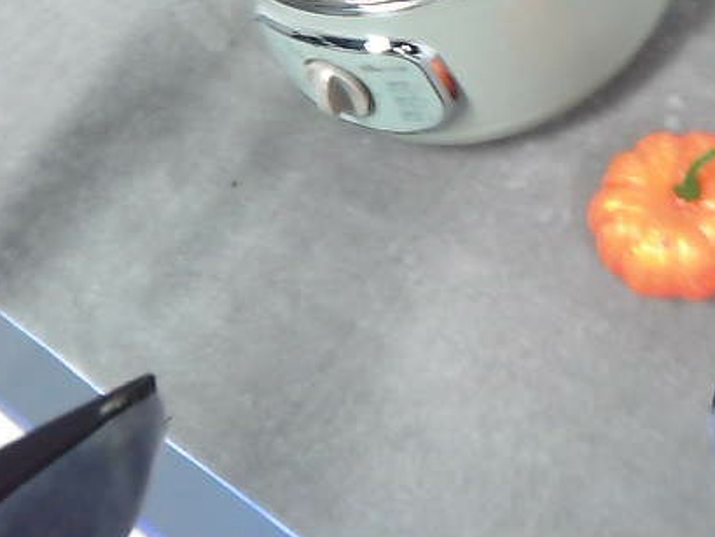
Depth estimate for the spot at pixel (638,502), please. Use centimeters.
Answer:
35.6 cm
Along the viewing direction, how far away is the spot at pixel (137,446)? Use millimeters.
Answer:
121 mm
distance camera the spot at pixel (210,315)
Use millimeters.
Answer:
496 mm
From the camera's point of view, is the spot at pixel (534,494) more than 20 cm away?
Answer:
yes
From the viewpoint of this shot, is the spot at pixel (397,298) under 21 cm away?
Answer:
no
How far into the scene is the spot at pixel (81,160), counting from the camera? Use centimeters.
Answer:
59.8 cm
